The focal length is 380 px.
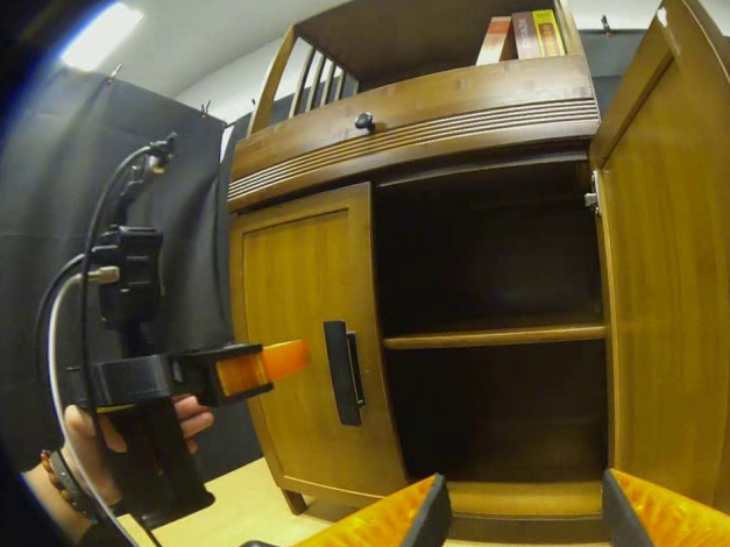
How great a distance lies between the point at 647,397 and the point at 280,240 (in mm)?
519

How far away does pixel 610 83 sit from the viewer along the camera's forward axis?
0.778m

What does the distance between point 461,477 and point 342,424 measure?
0.822 ft

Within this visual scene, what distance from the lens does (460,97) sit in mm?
428

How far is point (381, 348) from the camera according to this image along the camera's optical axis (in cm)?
47.2

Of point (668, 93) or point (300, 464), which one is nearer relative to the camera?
point (668, 93)

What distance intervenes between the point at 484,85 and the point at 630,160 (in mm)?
269

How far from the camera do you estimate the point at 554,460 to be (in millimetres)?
502

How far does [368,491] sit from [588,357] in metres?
0.548

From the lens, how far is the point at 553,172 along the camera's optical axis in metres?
0.438

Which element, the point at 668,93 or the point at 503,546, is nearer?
the point at 668,93

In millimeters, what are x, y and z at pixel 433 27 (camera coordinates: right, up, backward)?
(87, 691, -735)

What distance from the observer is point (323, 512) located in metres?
0.609

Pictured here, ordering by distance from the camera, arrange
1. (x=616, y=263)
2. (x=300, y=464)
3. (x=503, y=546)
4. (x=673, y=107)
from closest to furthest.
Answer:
(x=673, y=107) < (x=616, y=263) < (x=503, y=546) < (x=300, y=464)

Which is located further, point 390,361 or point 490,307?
point 490,307

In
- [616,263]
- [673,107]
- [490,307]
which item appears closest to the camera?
[673,107]

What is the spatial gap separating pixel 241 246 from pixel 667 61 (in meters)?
0.603

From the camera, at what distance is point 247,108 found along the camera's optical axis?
153.1cm

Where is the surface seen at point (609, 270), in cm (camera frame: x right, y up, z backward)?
(23.7, 0.7, -31.0)

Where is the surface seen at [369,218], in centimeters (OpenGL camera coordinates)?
(0.3, 8.1, -48.7)

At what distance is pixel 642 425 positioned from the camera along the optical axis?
21.3 centimetres

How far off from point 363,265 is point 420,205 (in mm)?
221

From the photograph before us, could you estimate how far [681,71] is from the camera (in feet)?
0.339
